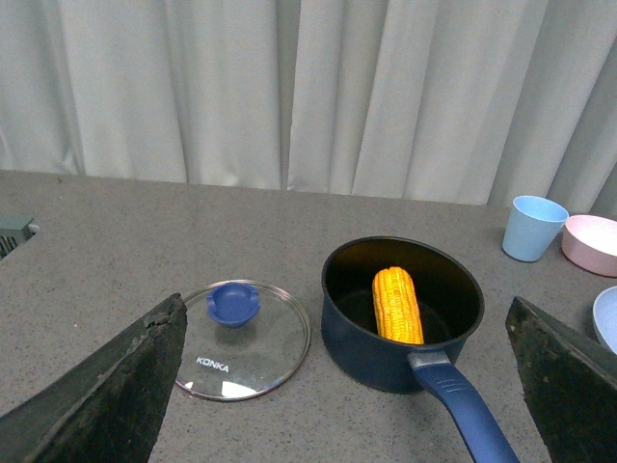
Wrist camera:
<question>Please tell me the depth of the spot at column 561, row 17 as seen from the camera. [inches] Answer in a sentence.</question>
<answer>In camera coordinates, the spot at column 561, row 17 has a depth of 23.0in.</answer>
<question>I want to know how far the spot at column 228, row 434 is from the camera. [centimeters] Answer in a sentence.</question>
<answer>The camera is separated from the spot at column 228, row 434 by 34.3cm.</answer>
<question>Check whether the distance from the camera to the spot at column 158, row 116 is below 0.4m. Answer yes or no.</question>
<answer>No</answer>
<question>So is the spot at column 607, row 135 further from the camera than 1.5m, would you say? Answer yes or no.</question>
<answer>No</answer>
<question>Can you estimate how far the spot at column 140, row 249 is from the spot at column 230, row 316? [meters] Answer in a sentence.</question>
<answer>The actual distance between the spot at column 230, row 316 and the spot at column 140, row 249 is close to 0.239m.</answer>
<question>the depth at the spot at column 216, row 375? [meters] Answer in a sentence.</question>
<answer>The spot at column 216, row 375 lies at roughly 0.391m from the camera.</answer>
